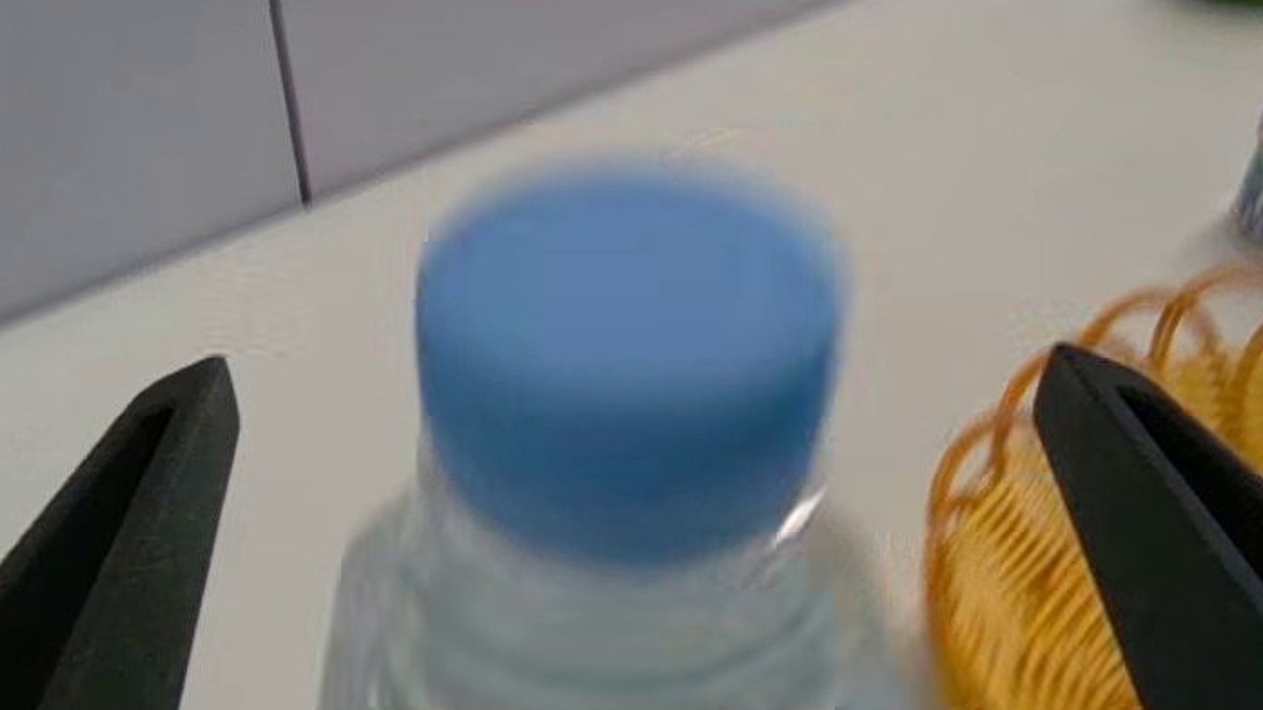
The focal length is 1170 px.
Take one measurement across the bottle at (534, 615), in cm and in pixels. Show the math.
Physical size: about 13.5 cm
Edge pixels: (337, 618), (881, 610)
Size in pixels = sqrt((881 - 337)^2 + (618 - 610)^2) = 544 px
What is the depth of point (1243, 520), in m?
0.10
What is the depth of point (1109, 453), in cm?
11.3
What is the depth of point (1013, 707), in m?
0.23
